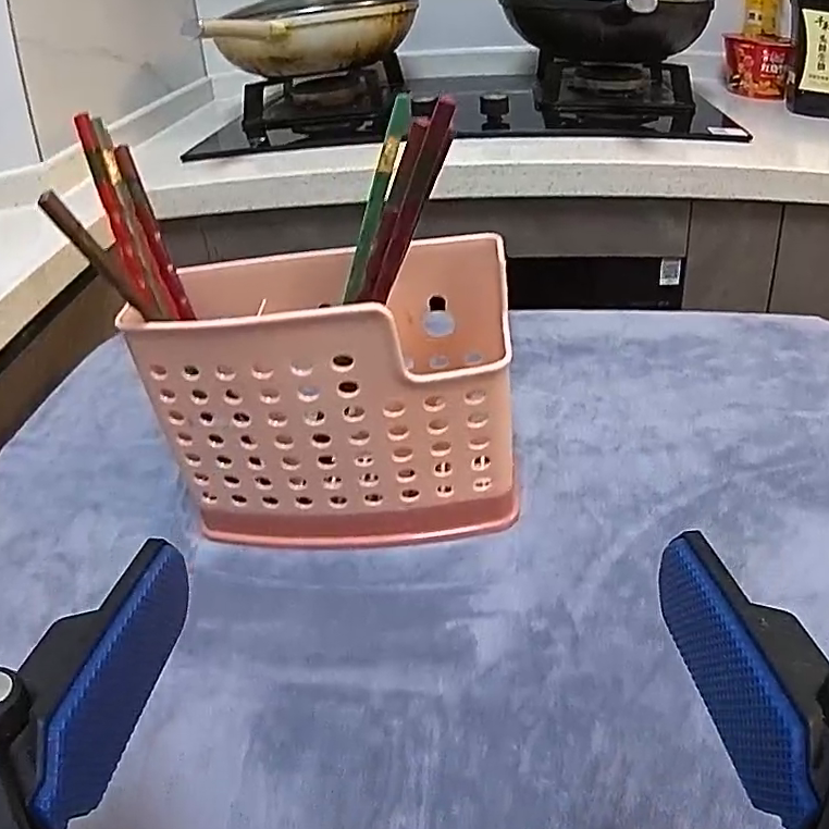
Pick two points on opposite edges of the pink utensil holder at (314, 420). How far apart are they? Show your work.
Real size ≈ 15.8 cm
Edges: (307, 253), (337, 545)
Size in pixels = √((337 − 307)² + (545 − 253)²) = 294 px
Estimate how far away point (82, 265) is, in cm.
67.0
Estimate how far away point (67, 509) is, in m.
0.401
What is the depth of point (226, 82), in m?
1.250
